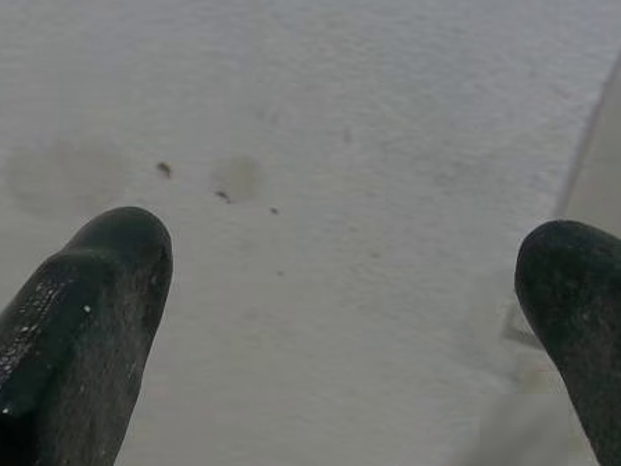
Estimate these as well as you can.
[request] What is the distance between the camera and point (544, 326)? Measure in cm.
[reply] Around 9.7 cm.
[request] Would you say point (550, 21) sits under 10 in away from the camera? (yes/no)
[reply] yes
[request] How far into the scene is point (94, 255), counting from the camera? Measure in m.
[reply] 0.078 m from the camera.
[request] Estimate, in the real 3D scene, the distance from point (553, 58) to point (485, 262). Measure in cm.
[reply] Somewhere around 9.0 cm.
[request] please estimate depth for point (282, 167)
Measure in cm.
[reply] 25.9 cm or so.
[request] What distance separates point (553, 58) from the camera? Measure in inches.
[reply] It's 8.4 in away.
